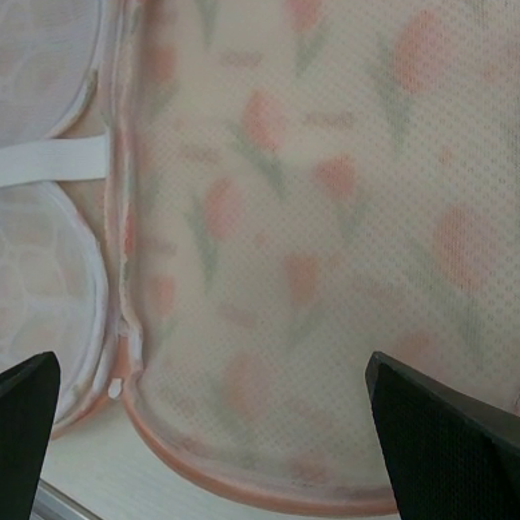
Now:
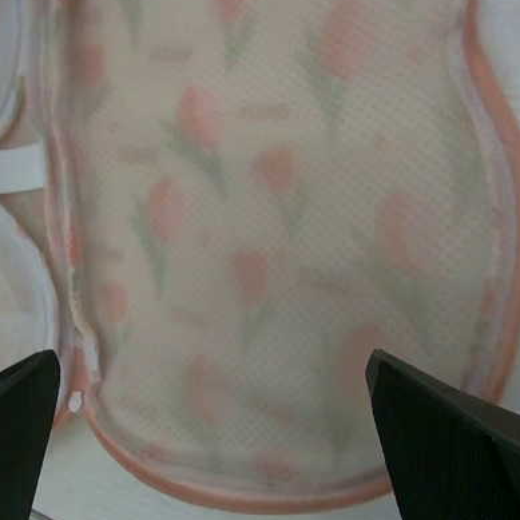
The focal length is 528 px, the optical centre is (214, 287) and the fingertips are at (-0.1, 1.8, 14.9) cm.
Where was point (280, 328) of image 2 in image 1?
[327, 332]
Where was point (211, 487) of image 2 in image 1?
[244, 483]
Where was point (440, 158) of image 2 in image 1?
[506, 175]
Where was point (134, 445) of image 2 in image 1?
[169, 436]
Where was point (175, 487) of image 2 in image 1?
[208, 480]
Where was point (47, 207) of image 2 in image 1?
[107, 197]
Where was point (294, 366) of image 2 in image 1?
[339, 371]
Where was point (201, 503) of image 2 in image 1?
[231, 498]
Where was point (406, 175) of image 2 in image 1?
[469, 191]
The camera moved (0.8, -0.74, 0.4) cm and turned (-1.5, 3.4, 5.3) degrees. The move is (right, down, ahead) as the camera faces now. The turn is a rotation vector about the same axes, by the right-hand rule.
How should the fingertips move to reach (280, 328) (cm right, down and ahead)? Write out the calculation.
In image 1: (327, 332)
Lens distortion: small
Corrected for the turn = (327, 332) rotated by (1.5, -3.4, -5.3) degrees = (297, 309)
Shift in y = 309 - 328 = -19 px
Pixels from centre = 309 - 287 = 22 px
Depth = (focal length * move down - pixels from centre * move ahead) / shift = (528 * (-0.74) - 22 * 0.4) / (-19) = (-390.72 - 8.8) / (-19) = -399.52 / (-19) = 21.0 cm
Right of the camera = (x - centre x) * depth / focal length = (280 - 214) * 21.0 / 528 = 2.6 cm
Down from the camera = (y - centre y) * depth / focal length = (328 - 287) * 21.0 / 528 = 1.6 cm
Offset = (right, down, depth) - fingertips = (2.6, 1.6, 21.0) - (-0.1, 1.8, 14.9) = (2.7, -0.2, 6.1) cm
Between the fingers? no
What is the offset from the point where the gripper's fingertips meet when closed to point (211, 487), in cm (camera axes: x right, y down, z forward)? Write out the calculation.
In image 1: (244, 483)
Lens distortion: small
Corrected for the turn = (244, 483) rotated by (1.5, -3.4, -5.3) degrees = (230, 465)
Shift in y = 465 - 487 = -22 px
Pixels from centre = 465 - 287 = 178 px
Depth = (focal length * move down - pixels from centre * move ahead) / shift = (528 * (-0.74) - 178 * 0.4) / (-22) = (-390.72 - 71.2) / (-22) = -461.92 / (-22) = 21.0 cm
Right of the camera = (x - centre x) * depth / focal length = (211 - 214) * 21.0 / 528 = -0.1 cm
Down from the camera = (y - centre y) * depth / focal length = (487 - 287) * 21.0 / 528 = 8.0 cm
Offset = (right, down, depth) - fingertips = (-0.1, 8.0, 21.0) - (-0.1, 1.8, 14.9) = (0.0, 6.2, 6.1) cm
Between the fingers? no
